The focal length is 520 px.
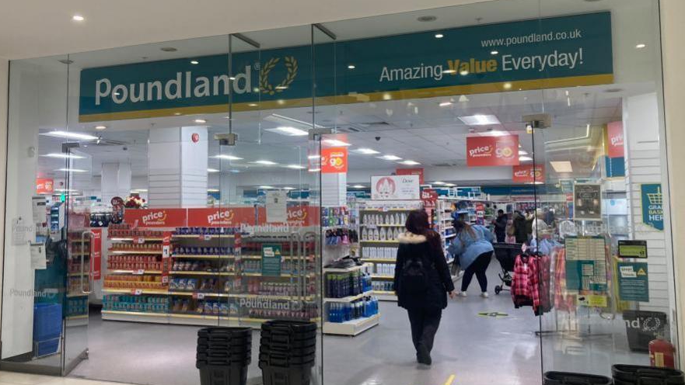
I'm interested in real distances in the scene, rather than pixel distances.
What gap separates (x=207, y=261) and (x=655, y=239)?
6.32 m

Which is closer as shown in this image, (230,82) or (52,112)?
(230,82)

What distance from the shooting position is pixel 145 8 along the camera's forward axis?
4.22m

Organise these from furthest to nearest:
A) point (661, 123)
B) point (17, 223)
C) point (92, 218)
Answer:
point (92, 218) > point (17, 223) > point (661, 123)

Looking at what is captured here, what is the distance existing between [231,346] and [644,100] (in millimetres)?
3831

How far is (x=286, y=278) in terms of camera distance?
478 cm

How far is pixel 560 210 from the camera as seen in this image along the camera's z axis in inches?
168

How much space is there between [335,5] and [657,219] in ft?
9.71

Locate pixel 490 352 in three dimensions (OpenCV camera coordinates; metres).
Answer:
(1.73, 1.88, 6.22)

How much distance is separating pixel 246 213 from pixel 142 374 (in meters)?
2.06

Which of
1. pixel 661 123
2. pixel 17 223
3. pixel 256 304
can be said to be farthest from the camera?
pixel 17 223

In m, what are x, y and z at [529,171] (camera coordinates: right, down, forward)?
(6.30, -0.69, 17.82)

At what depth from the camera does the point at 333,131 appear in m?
4.99

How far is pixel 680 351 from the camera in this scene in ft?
11.6

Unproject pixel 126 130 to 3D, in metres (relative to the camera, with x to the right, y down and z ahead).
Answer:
(-3.10, -0.90, 7.41)

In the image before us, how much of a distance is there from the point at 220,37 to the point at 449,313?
18.9ft

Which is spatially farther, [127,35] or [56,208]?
[56,208]

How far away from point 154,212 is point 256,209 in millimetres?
4230

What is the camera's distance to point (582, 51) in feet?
14.7

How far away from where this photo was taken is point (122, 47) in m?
5.48

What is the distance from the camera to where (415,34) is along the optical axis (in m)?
5.11

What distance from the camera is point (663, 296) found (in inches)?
152
